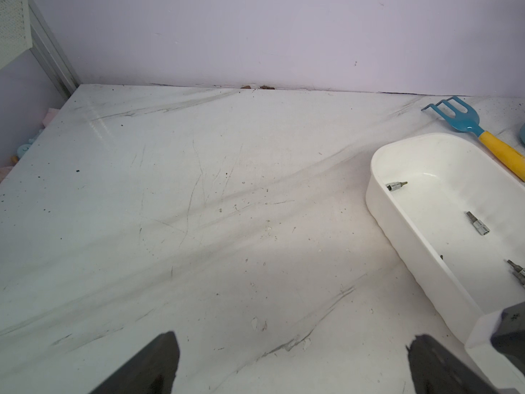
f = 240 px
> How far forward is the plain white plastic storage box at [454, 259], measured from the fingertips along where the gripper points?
17.7 centimeters
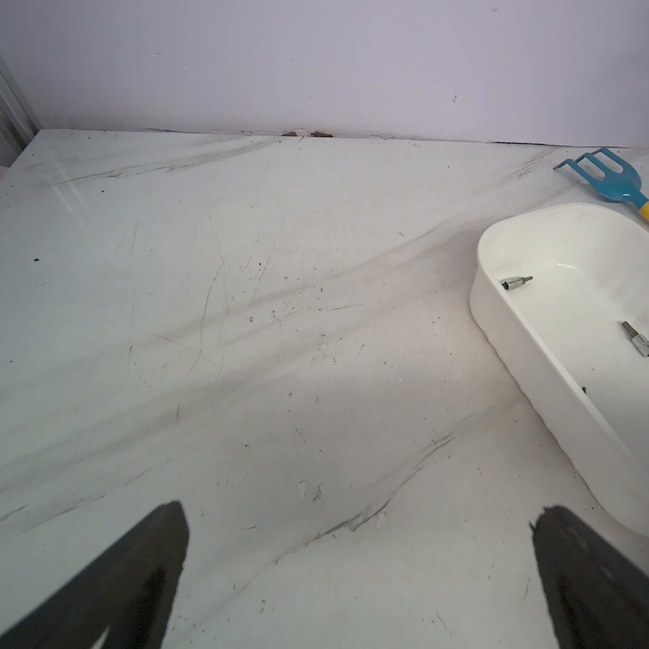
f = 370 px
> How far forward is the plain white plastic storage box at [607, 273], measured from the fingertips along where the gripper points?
27.0 centimeters
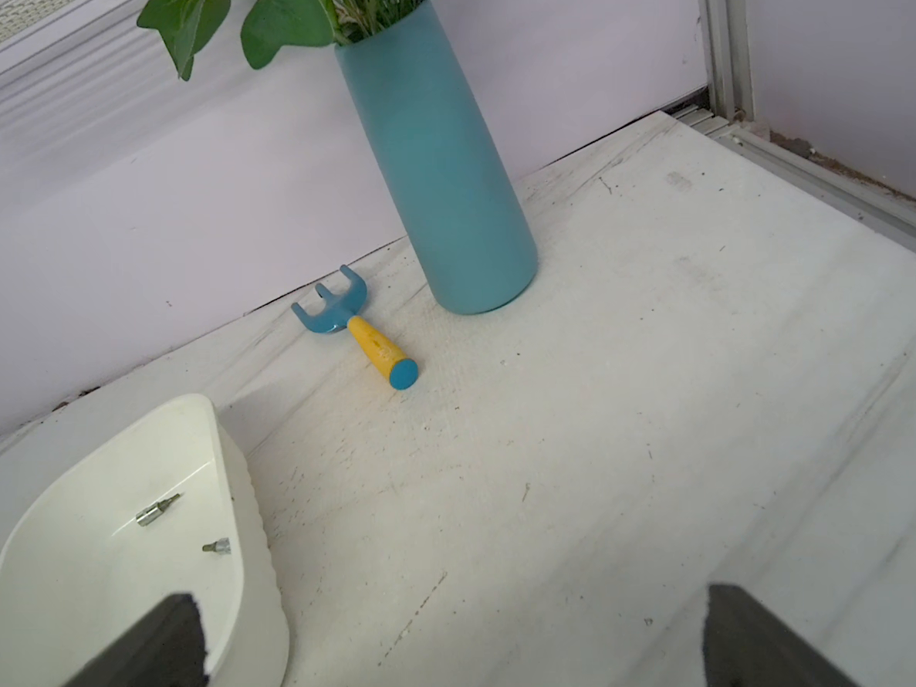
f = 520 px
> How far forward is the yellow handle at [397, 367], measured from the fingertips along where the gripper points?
28.3 centimeters
